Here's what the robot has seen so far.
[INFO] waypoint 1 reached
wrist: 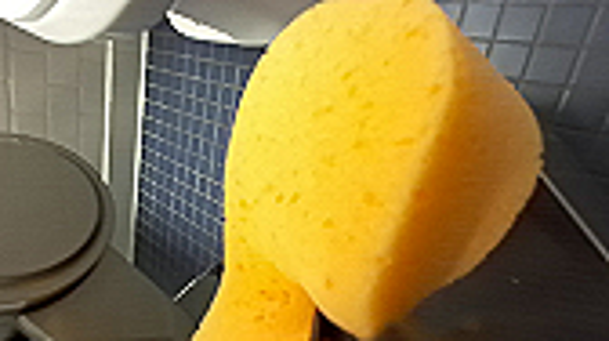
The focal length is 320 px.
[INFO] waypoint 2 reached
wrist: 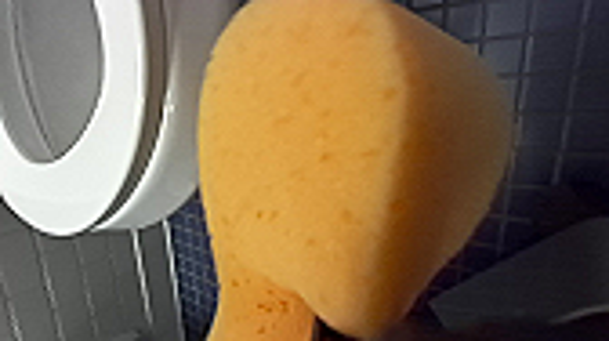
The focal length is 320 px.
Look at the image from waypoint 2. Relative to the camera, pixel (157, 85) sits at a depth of 187 millimeters.
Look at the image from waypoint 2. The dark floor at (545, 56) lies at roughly 413 millimeters from the camera.
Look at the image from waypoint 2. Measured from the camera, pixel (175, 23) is 181 millimeters away.
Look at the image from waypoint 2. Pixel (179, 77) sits 191 millimeters from the camera.
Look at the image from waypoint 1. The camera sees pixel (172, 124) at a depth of 981 millimeters.
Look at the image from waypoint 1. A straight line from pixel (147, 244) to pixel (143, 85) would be 561 millimeters long.
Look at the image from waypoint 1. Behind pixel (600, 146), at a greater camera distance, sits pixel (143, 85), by 632 millimeters.
